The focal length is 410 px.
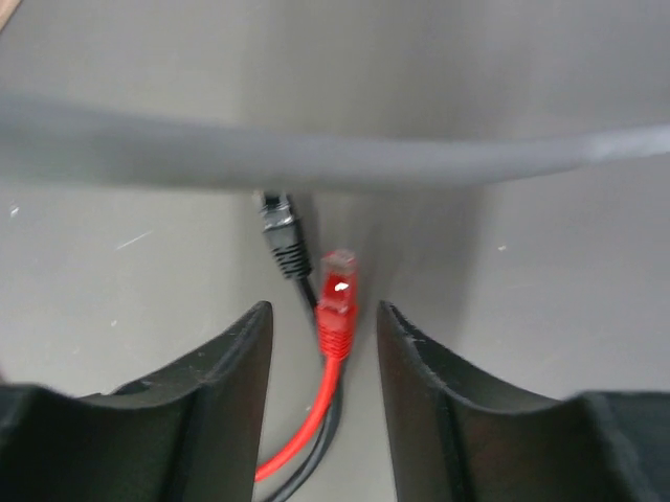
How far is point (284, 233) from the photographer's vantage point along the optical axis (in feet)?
0.52

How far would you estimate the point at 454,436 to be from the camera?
0.07m

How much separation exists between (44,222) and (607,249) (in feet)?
0.82

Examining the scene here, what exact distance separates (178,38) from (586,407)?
0.18m

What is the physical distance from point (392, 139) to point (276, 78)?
50 millimetres

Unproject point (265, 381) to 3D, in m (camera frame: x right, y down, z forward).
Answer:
(-0.022, 0.040, 0.130)

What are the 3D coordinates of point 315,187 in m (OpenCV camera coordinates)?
(-0.008, -0.026, 0.162)

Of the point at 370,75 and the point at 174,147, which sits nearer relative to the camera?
the point at 370,75

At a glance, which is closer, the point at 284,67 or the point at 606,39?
the point at 606,39

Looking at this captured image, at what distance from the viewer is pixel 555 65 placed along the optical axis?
5.18 inches

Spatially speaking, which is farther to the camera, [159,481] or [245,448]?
[245,448]

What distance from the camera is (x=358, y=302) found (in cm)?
16.9

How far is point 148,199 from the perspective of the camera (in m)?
0.18

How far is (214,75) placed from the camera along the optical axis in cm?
16.3

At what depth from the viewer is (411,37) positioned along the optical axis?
0.461 feet

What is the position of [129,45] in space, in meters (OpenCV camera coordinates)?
(-0.086, -0.087, 0.169)

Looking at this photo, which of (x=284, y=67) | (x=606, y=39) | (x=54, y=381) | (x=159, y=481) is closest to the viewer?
(x=159, y=481)

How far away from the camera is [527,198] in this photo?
0.470 ft

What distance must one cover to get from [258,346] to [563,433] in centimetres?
9.2

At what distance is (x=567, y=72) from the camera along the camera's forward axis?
13.1 centimetres

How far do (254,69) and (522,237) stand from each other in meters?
0.12

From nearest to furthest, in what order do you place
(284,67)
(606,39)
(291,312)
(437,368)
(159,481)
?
(159,481)
(437,368)
(606,39)
(284,67)
(291,312)
